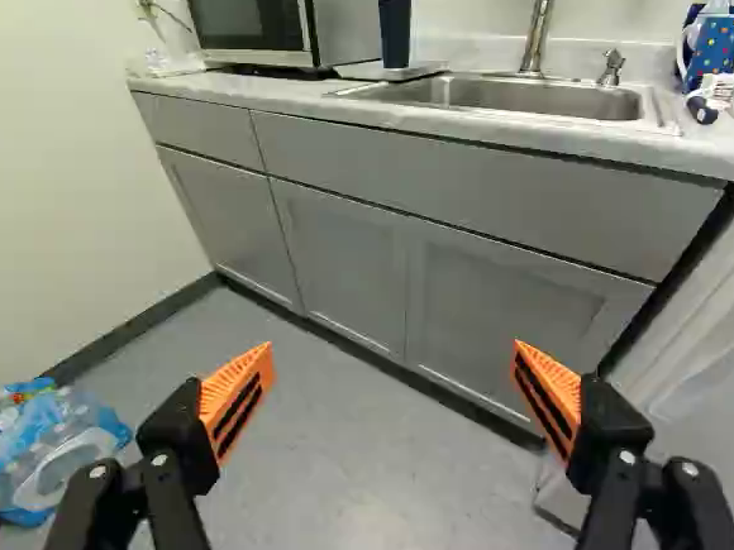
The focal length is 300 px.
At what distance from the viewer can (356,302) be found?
983mm

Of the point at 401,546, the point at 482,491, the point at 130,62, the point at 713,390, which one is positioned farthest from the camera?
the point at 130,62

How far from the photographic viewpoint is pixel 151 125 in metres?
1.111

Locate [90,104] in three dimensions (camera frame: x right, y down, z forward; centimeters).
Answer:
(-86.0, -53.1, 99.9)

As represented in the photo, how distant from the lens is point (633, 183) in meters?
0.404

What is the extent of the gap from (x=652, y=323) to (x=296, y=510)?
0.936m

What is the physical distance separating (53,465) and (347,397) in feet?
2.706

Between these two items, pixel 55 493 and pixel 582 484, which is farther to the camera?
pixel 55 493

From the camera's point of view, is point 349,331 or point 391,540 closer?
point 391,540

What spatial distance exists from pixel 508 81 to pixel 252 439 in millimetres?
1295

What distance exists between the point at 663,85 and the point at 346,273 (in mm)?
943

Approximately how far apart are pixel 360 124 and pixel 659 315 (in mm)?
654

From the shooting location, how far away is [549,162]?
0.455m

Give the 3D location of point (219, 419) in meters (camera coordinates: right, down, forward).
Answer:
(-0.061, 0.061, 0.128)

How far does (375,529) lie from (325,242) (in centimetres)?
78.0

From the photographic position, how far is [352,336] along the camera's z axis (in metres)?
1.103

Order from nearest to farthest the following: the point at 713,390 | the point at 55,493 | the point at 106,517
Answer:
the point at 106,517 < the point at 713,390 < the point at 55,493

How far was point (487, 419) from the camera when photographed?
3.074ft

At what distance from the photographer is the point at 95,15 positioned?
36.58 inches

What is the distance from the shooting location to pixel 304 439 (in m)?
0.942

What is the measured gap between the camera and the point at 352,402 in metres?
1.021

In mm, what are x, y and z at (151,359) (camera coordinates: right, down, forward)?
(-842, 337, 1227)

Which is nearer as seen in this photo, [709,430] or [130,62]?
[709,430]
